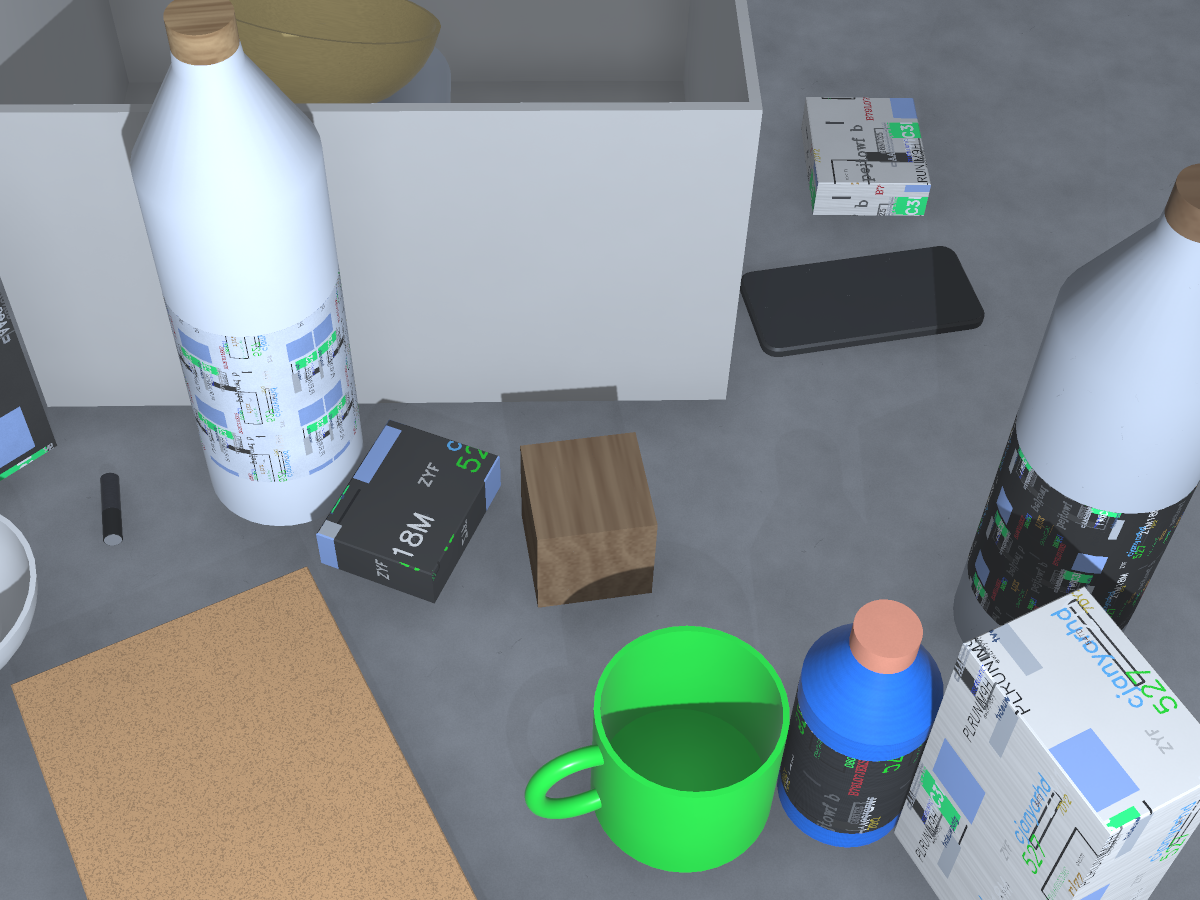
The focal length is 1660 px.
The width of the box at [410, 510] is 7.3 centimeters.
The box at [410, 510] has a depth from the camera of 89.7 centimeters.
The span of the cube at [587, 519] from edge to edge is 6.9 centimeters.
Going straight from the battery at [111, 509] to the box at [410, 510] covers 16.8 centimeters.
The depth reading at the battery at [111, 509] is 91.5 centimeters.
